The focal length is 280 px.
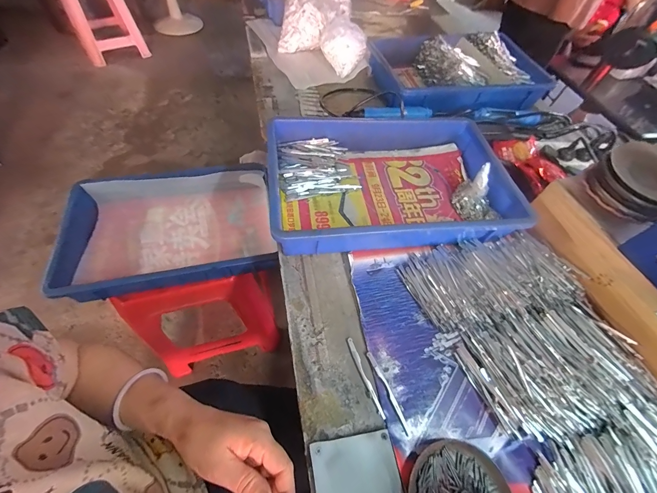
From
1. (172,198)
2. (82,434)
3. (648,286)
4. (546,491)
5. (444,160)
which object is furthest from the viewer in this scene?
(172,198)

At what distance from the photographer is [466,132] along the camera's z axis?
0.621 metres

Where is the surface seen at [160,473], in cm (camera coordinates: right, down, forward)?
(-19.7, 26.7, 33.5)

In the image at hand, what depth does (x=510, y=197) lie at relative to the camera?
516mm

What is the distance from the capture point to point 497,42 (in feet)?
2.638

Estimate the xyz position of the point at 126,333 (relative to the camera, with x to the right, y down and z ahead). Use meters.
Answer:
(-0.734, 0.318, 1.038)

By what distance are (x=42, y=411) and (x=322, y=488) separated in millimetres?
265

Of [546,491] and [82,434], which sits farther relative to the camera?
[546,491]

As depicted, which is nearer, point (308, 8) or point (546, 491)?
point (546, 491)

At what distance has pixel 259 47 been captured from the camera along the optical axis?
87.9 cm

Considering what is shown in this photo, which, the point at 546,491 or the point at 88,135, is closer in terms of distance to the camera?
the point at 546,491

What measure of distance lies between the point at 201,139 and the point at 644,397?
6.387 ft

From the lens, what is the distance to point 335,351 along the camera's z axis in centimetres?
39.3

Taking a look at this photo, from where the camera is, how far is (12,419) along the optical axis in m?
0.200

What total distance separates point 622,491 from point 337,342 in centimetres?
35.6

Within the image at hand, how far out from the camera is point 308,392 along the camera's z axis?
14.25 inches

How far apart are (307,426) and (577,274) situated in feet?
1.583

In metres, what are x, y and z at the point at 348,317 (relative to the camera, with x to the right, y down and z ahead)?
(0.030, 0.105, 0.420)

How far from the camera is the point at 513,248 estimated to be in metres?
0.485

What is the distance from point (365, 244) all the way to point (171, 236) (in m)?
0.475

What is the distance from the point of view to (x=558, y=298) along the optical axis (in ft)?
1.415

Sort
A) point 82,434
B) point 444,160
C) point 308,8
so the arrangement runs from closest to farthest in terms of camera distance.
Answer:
point 82,434 < point 444,160 < point 308,8

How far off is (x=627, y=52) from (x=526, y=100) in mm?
632
